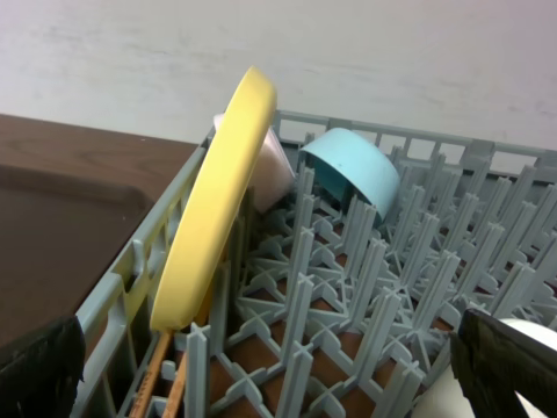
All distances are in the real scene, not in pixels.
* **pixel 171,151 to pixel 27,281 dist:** 31.1 centimetres
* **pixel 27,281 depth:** 31.5 centimetres
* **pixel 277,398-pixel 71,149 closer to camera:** Pixel 277,398
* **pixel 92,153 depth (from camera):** 53.9 centimetres
